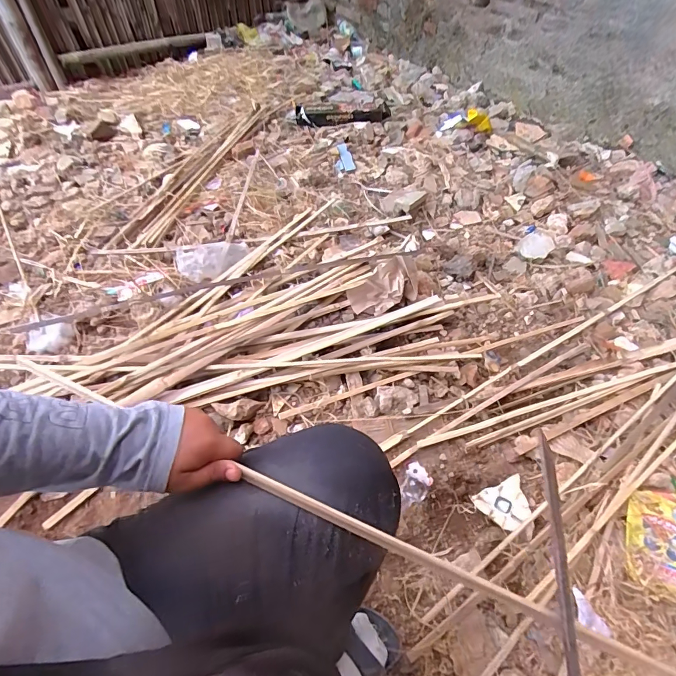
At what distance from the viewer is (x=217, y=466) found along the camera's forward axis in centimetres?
43.2

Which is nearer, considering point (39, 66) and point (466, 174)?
point (466, 174)

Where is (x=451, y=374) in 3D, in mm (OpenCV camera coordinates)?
(266, 85, 953)

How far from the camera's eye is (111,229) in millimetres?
1169

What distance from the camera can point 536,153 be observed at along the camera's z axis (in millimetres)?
1544

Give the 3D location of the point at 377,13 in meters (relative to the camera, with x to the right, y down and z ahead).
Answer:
(0.216, -1.759, 2.203)

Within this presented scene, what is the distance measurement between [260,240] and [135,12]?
1670mm

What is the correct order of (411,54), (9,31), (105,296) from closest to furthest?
1. (105,296)
2. (9,31)
3. (411,54)

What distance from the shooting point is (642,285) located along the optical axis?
3.826 feet

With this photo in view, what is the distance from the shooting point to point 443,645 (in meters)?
0.64

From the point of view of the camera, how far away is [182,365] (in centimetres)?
85.3

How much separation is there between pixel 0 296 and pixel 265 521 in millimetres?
1039

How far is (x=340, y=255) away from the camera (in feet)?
3.68

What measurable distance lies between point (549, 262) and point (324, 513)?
1078mm

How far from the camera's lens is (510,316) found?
3.546ft

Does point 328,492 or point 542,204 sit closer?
point 328,492

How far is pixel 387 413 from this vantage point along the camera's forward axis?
870 mm

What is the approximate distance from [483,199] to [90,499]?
1.38 m

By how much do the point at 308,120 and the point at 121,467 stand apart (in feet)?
5.47

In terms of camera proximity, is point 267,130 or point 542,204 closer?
point 542,204

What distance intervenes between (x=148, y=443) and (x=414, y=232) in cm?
104.8

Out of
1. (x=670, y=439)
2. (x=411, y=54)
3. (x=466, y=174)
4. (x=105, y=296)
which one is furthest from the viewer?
(x=411, y=54)

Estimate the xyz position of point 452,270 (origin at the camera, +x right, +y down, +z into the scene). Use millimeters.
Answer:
(315, -186, 1123)
